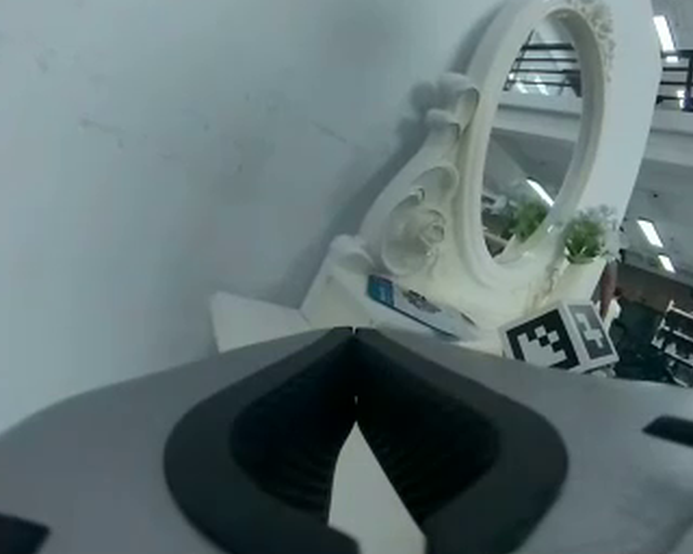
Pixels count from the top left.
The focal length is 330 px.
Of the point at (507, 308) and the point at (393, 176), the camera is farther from the point at (507, 308).
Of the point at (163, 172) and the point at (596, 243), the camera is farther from the point at (596, 243).
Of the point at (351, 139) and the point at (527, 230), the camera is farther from the point at (527, 230).
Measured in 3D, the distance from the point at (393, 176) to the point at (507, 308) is 43.6cm.
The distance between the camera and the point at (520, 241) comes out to 77.5cm.
